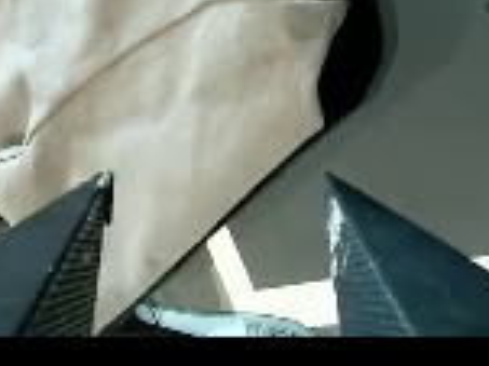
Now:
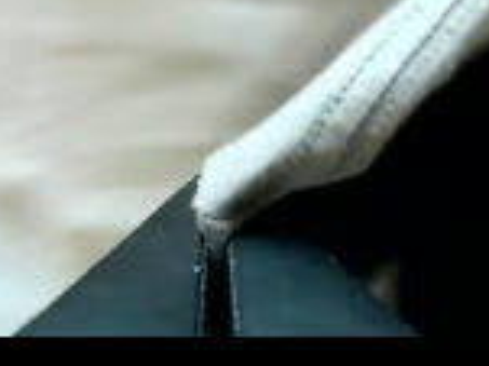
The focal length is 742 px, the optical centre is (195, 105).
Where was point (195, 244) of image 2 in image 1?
on the gripper
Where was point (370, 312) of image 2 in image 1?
on the gripper
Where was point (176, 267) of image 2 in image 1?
on the gripper
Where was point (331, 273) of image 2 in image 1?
on the gripper
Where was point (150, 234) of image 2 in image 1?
on the gripper
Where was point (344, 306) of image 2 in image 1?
on the gripper
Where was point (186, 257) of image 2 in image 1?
on the gripper
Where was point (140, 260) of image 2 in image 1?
on the gripper
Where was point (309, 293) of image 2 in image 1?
on the gripper
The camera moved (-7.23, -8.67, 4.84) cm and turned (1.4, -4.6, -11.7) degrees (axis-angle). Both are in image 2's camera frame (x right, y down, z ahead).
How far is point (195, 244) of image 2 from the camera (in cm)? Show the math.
In image 1: it moves with the camera, so can't triangulate
Depth: about 12.8 cm
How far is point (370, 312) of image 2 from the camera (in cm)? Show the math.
In image 1: it moves with the camera, so can't triangulate
Depth: about 10.5 cm
